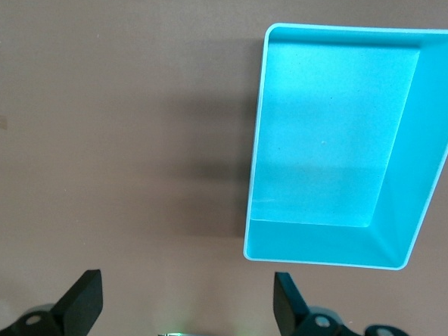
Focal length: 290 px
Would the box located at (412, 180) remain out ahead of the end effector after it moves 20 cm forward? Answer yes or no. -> Yes.
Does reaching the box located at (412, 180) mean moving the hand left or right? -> Right.
